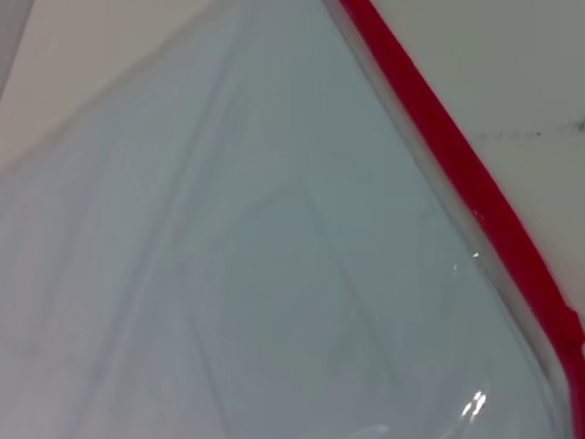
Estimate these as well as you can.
Guess how far the point at (0, 237) is from the lens.
=> 37.2 cm
Give the depth of the small red bump at (566, 324) relative to the camera.
=> 22.1 cm
Answer this for the image: the point at (583, 309) closer to the camera than the bag at (240, 285)?
=> yes
